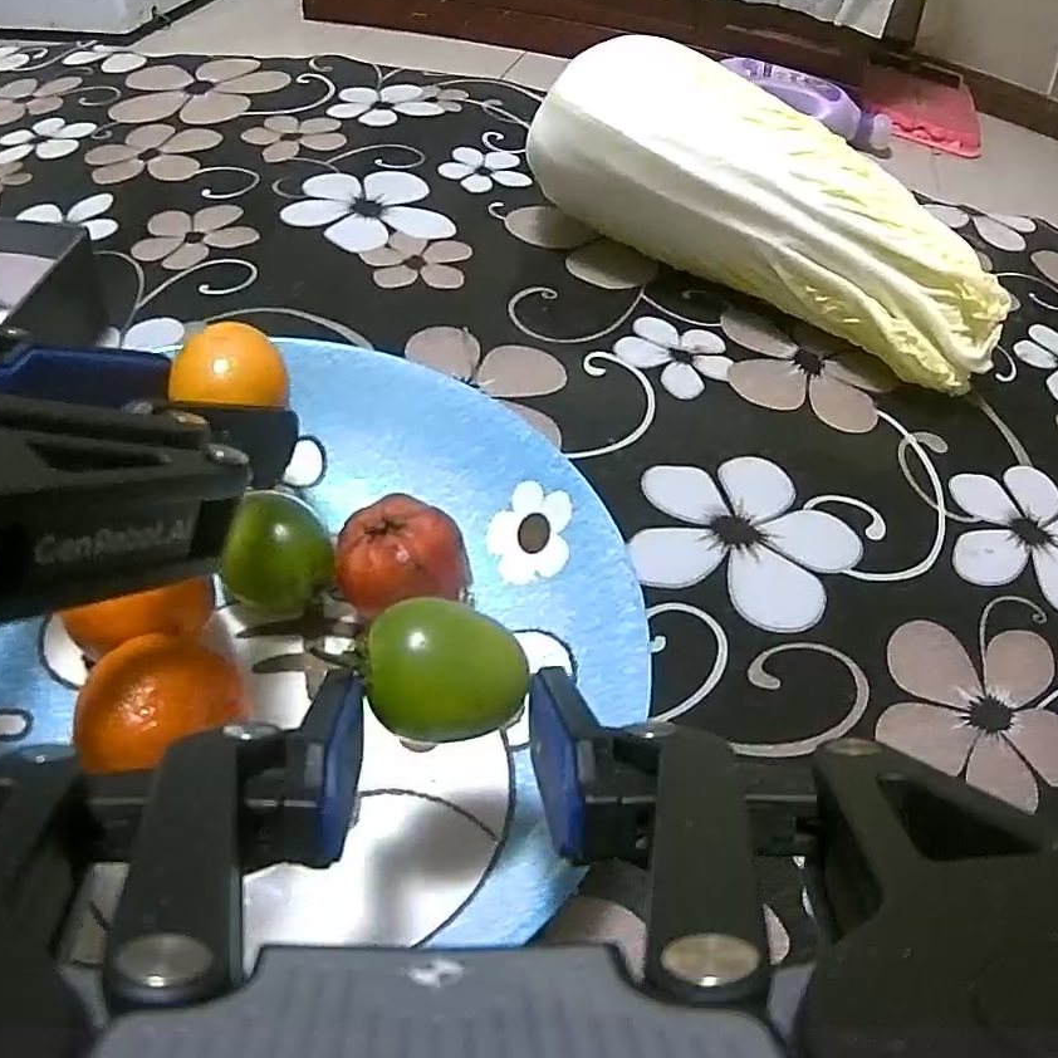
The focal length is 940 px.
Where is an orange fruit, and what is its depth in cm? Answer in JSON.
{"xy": [225, 362], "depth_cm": 22.3}
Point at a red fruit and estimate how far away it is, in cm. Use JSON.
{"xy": [400, 549], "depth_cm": 22.2}
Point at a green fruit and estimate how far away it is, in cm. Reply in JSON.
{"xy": [449, 675], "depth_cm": 14.1}
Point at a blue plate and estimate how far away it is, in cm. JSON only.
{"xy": [449, 856], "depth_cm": 19.9}
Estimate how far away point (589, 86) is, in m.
0.34
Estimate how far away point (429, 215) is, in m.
0.40
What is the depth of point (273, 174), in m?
0.43
